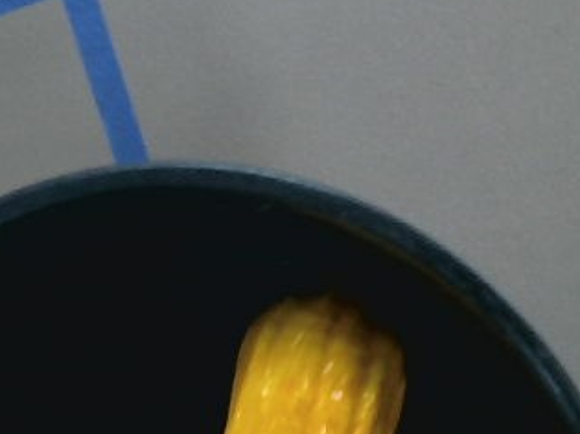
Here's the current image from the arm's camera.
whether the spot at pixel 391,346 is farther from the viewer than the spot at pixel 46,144 No
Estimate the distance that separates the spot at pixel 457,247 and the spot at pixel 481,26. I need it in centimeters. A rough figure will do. 6 centimeters
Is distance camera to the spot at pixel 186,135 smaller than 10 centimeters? No
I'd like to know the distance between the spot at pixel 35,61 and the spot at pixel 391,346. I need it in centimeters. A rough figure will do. 13 centimeters
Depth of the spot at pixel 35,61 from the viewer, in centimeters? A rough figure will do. 25 centimeters
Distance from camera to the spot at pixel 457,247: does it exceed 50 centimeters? No
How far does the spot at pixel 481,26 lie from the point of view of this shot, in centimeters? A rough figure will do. 25 centimeters
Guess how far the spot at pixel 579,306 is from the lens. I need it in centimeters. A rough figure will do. 25 centimeters
